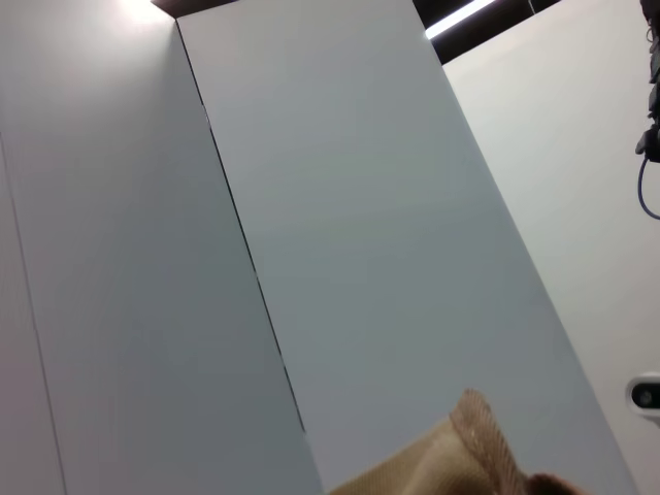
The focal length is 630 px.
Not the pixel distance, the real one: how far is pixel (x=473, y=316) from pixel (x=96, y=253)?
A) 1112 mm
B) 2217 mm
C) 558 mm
C) 558 mm
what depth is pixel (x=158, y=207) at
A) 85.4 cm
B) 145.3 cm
A) 85.4 cm
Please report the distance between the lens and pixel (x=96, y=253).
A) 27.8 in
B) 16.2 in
A) 27.8 in
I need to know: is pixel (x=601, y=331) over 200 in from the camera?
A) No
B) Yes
A) No
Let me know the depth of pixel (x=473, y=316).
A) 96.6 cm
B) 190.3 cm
A) 96.6 cm
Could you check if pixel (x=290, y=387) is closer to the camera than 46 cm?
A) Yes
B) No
B) No
